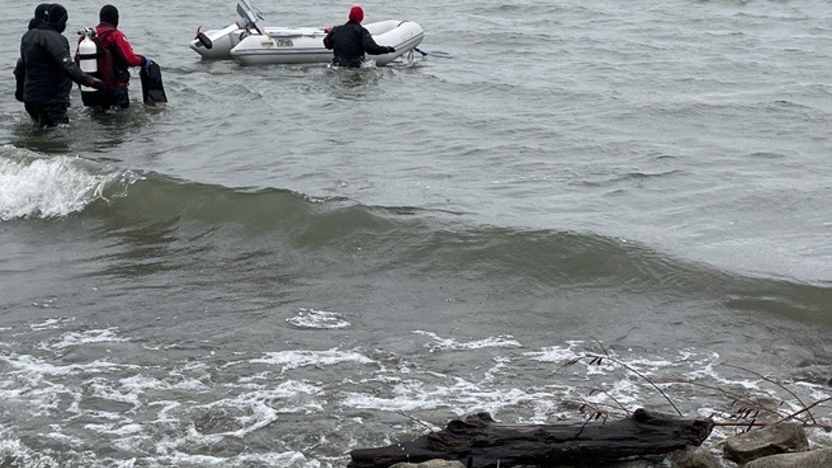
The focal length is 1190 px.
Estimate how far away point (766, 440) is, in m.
4.812
